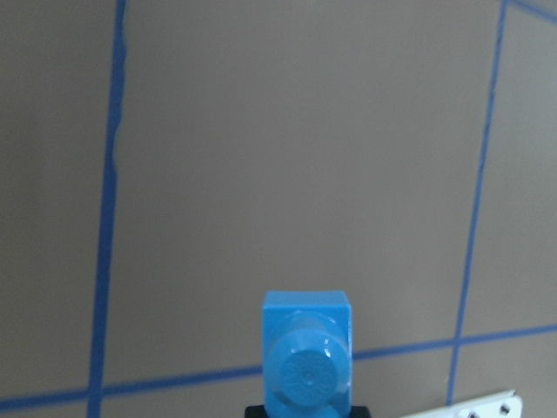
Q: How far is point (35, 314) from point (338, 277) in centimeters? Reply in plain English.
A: Looks like 26.2 centimetres.
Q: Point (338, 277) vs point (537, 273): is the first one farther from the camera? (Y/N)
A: N
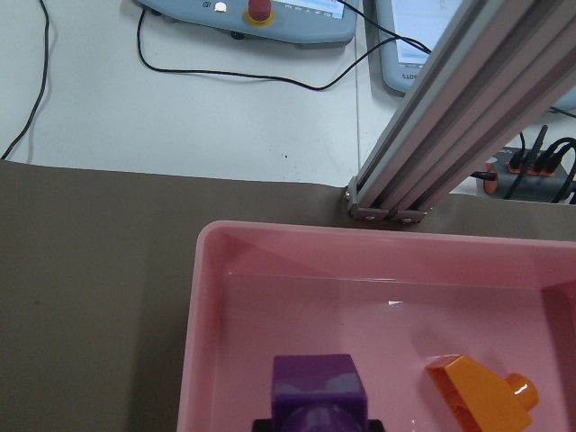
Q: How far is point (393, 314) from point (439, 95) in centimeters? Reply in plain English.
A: Looks like 19.6 centimetres.
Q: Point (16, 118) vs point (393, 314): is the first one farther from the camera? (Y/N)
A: Y
